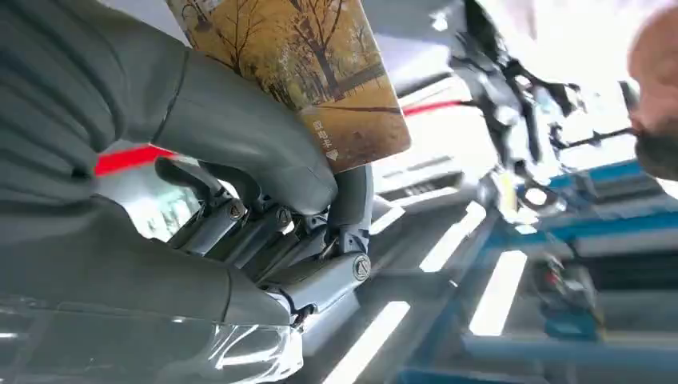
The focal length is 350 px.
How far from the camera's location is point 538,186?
77.55 inches

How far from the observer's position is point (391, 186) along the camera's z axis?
7209 mm

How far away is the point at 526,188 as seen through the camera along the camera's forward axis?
1987mm

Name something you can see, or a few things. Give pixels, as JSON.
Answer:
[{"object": "card", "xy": [320, 72]}]
